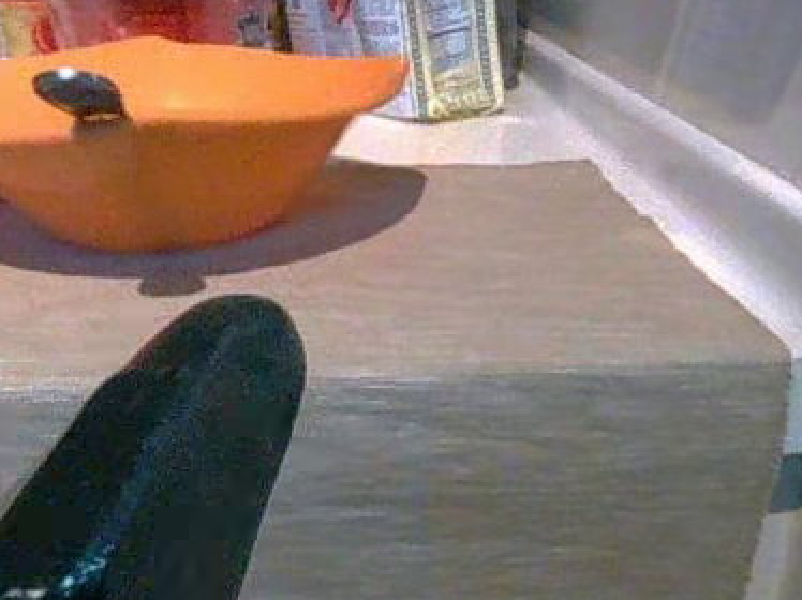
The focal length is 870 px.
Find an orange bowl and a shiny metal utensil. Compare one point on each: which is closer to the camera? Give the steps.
Orange bowl: pixel (108, 198), depth: about 28.7 cm
Shiny metal utensil: pixel (84, 95), depth: about 23.2 cm
Comparison: 23.2 < 28.7
Closer: shiny metal utensil
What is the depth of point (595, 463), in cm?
26.2
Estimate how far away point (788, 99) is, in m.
0.307
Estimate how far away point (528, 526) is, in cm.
26.9
